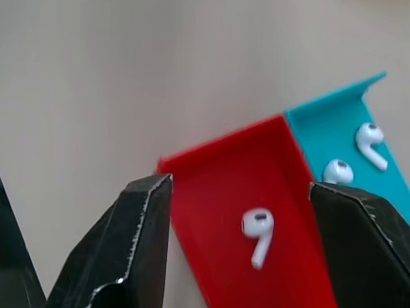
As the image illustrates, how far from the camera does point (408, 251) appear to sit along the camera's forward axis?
63 mm

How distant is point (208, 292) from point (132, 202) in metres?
0.13

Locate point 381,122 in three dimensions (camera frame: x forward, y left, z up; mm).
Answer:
(221, -107, 19)

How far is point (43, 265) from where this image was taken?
0.586 ft

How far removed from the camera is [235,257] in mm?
191

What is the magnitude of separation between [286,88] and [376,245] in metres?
0.16

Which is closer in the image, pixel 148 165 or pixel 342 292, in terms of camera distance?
pixel 342 292

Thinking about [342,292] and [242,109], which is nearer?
[342,292]

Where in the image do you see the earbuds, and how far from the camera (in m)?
(259,233), 0.193 m

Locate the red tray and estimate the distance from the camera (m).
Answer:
(259,186), 0.202 m

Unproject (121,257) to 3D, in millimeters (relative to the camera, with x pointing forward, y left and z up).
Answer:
(62, 14, -18)

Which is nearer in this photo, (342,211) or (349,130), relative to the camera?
(342,211)

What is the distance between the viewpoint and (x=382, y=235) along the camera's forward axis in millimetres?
66

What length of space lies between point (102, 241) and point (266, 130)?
5.85 inches

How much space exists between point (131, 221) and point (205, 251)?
0.13 m

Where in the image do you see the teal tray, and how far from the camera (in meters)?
(372, 176), 0.209 meters

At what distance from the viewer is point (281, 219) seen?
0.651 ft

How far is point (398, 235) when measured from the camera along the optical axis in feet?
0.22

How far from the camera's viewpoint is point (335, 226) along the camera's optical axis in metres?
0.09

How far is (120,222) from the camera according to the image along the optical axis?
2.74 inches
